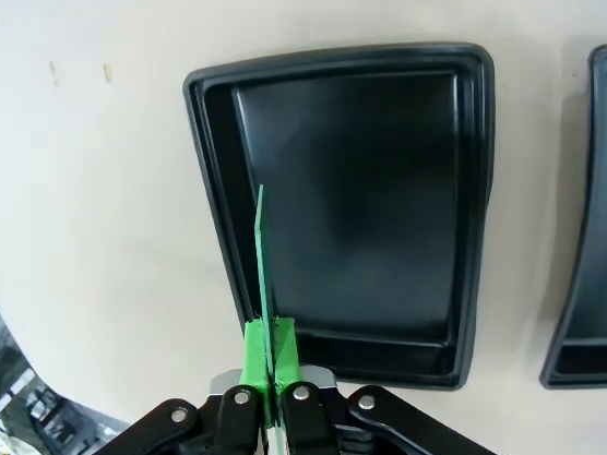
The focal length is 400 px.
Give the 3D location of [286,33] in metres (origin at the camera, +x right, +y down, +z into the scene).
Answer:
(-0.008, -0.097, 0.181)

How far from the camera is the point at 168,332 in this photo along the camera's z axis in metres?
0.314

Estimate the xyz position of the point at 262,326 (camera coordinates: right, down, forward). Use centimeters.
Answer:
(-1.4, 3.5, 13.5)

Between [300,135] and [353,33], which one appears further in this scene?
[300,135]

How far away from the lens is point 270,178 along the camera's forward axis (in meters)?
0.217

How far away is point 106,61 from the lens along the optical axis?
21.5 cm

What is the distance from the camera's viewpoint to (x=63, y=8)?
20.4cm

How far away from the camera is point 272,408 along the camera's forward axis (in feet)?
0.357

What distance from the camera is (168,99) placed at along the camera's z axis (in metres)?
0.215

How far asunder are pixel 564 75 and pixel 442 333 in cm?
16.5

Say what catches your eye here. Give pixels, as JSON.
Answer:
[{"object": "BCB", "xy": [261, 252]}]

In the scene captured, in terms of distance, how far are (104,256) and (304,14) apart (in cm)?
24.2

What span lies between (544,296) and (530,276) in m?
0.018

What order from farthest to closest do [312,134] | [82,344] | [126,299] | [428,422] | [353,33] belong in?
[82,344] → [126,299] → [312,134] → [353,33] → [428,422]

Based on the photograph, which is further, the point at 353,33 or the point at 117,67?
the point at 117,67

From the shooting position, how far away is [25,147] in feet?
0.888

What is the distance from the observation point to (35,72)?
0.234 meters

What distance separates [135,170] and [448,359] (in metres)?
0.235
